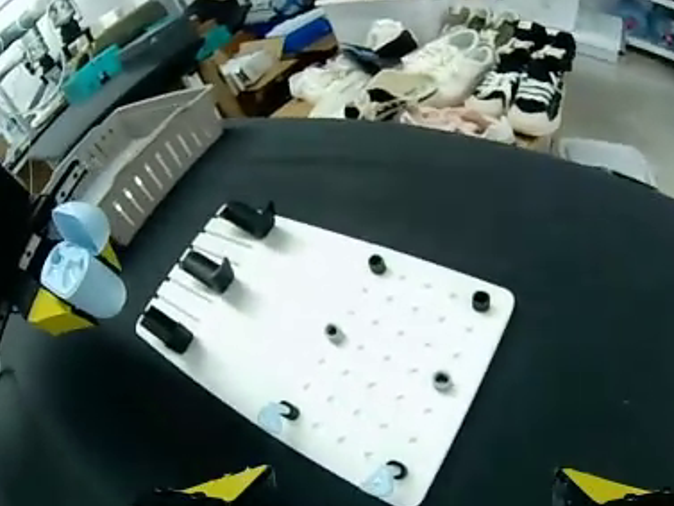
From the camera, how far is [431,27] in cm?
100.0

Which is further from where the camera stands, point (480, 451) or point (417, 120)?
point (417, 120)

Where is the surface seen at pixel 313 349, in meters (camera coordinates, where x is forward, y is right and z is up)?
(0.254, -0.017, -0.065)

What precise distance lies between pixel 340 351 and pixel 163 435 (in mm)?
166

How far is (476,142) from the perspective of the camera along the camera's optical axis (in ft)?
1.17

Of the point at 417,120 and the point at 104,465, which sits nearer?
the point at 104,465

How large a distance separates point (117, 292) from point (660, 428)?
321 millimetres

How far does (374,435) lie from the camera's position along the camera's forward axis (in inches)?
8.09

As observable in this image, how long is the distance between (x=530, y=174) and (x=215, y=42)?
3088 millimetres

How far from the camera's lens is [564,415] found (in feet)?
0.60

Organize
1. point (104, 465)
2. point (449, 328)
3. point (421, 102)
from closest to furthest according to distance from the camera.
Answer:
point (449, 328)
point (104, 465)
point (421, 102)

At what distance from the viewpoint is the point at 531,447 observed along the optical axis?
17.7 cm

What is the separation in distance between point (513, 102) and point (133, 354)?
0.80 m

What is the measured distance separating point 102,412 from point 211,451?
0.492ft

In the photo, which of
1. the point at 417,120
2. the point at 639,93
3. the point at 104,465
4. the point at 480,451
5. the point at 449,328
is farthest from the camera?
the point at 639,93

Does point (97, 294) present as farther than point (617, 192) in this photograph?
No

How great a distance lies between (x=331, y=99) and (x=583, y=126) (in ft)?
4.25

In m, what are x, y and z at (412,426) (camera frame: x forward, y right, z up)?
(0.202, 0.042, -0.102)

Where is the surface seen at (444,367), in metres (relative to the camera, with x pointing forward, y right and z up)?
(0.218, 0.066, -0.070)

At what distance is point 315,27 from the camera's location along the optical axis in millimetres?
1949

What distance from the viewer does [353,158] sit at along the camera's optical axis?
389 millimetres

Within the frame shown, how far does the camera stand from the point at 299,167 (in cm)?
40.6

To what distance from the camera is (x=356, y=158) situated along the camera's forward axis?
1.267 feet
